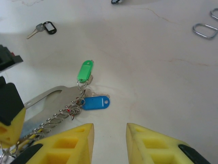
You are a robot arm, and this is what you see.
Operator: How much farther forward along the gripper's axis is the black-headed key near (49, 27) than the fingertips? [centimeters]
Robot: 27.5 centimeters along the approach axis.
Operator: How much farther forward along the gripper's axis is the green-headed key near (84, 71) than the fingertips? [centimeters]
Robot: 16.7 centimeters along the approach axis.
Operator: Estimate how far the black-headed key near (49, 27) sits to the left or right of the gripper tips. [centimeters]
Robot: Close to 14.5 centimeters to the left.
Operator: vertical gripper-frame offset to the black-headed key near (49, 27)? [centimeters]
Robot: Moving 4.5 centimeters up aligns it.
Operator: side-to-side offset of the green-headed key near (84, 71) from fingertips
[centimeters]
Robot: Probably 4.7 centimeters to the left.
